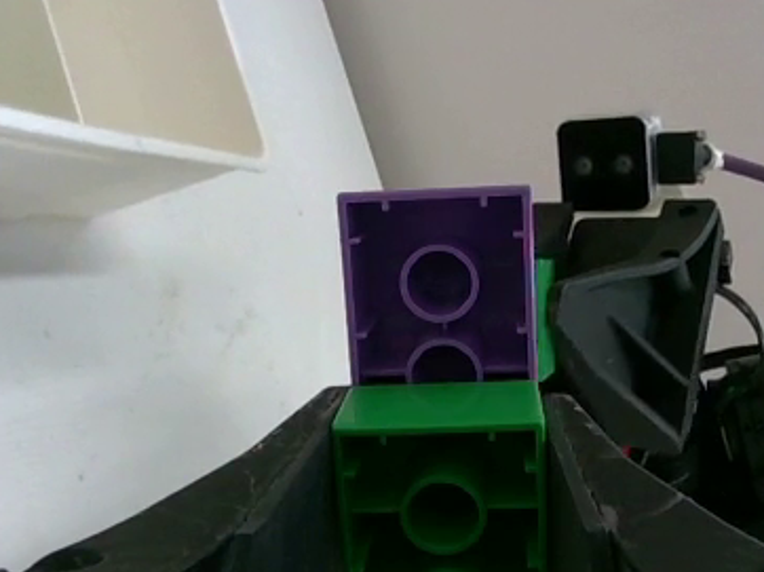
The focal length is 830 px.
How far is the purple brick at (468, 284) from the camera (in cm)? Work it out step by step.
Real size ≈ 3.2 cm
Edge pixels: (348, 289), (533, 282)
Apparent size = sqrt((533 - 348)^2 + (289 - 282)^2) = 185 px
Depth = focal length * real size / apparent size = 830 * 3.2 / 185 = 14.4 cm
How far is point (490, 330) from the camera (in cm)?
14.4
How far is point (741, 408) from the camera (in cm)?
34.8
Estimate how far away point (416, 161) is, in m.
0.817
